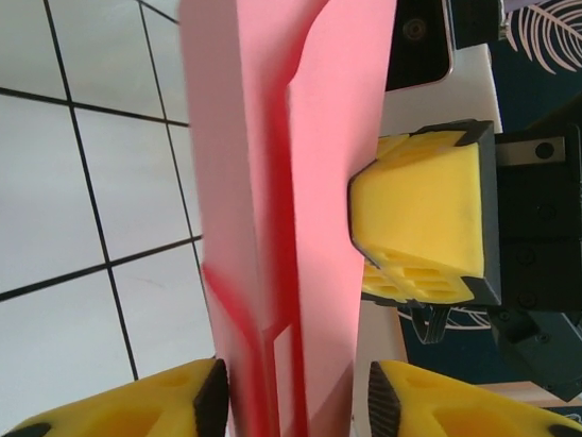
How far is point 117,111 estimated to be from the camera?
0.29 m

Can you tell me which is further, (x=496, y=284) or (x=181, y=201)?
(x=181, y=201)

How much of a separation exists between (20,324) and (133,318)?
0.08 metres

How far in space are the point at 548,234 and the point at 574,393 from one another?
14.2cm

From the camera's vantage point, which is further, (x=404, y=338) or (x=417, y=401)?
(x=404, y=338)

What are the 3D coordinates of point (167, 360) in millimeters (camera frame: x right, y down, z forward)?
(-87, 100, 294)

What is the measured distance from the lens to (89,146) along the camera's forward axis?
0.861 ft

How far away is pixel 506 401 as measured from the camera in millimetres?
70

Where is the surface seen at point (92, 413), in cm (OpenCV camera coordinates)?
(-3.2, 3.2, 6.8)

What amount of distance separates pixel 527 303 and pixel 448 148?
0.256 feet

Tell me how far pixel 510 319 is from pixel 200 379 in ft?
0.65

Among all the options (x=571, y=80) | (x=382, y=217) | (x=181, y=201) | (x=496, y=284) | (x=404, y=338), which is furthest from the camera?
(x=404, y=338)

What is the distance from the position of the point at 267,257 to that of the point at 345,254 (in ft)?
0.08

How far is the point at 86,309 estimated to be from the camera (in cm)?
23.7

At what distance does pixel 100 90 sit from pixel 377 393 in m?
0.27

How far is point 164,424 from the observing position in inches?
2.51

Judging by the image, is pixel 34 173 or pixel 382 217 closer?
pixel 382 217

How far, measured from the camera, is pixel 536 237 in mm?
148

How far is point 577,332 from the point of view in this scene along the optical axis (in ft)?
0.70

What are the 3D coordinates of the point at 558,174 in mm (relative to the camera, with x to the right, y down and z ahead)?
(95, -15, 148)

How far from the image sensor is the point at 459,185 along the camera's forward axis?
0.333 ft

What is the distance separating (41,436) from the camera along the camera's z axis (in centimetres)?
6.1

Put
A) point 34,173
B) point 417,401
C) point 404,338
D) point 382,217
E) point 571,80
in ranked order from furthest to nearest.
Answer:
point 404,338
point 571,80
point 34,173
point 382,217
point 417,401
